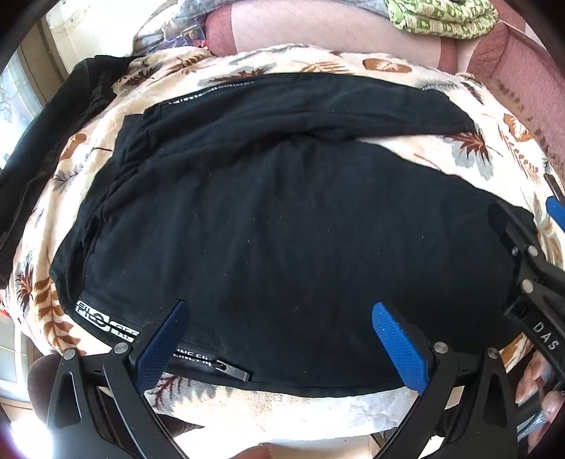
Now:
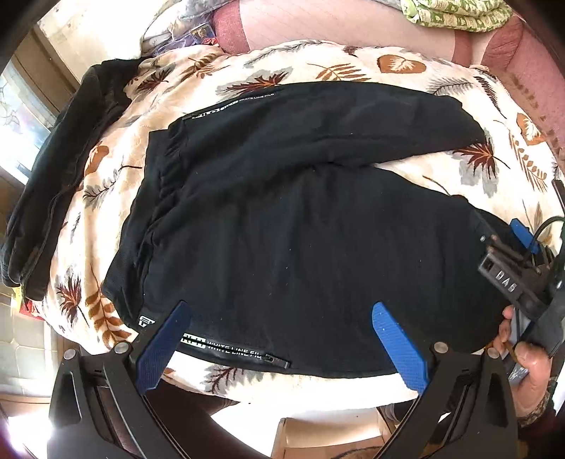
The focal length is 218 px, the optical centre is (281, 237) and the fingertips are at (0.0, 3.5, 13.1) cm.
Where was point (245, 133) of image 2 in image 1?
[220, 112]
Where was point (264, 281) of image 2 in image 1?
[218, 264]
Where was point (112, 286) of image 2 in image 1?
[57, 267]
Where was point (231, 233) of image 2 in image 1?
[187, 204]
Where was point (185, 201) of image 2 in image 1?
[142, 172]
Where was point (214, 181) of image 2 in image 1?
[179, 152]
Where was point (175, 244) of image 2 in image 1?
[124, 219]
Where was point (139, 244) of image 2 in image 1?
[89, 219]
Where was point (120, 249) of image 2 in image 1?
[73, 227]
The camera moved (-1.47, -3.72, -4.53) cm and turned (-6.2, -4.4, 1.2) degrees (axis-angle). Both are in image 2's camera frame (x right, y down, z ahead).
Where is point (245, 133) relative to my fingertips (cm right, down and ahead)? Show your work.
In image 1: (220, 112)
Lens distortion: too large to triangulate
Depth by eye ≈ 25.7 cm
Right of the camera ≈ -4.7 cm
Down from the camera ≈ -13.5 cm
Offset = (right, down, depth) - fingertips = (-4.7, -13.5, 25.7) - (0.0, 3.5, 13.1) = (-4.7, -17.0, 12.6) cm
Between the fingers? no
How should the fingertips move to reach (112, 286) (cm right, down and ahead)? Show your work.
In image 1: (57, 267)
Lens distortion: noticeable, but triangulation still works here
Without the rotation = (57, 267) rotated by (6.2, 4.4, -1.2) degrees = (91, 246)
Disparity in y = 246 - 286 = -40 px
Pixels from centre = 246 - 237 = 9 px
Depth = (focal length × move down - pixels from centre × move ahead) / disparity = (218 × (-3.72) - 9 × (-4.53)) / (-40) = (-810.96 - (-40.77)) / (-40) = -770.19 / (-40) = 19.3 cm
Right of the camera ≈ -19.8 cm
Down from the camera ≈ 5.8 cm
Offset = (right, down, depth) - fingertips = (-19.8, 5.8, 19.3) - (0.0, 3.5, 13.1) = (-19.8, 2.3, 6.2) cm
Between the fingers? no
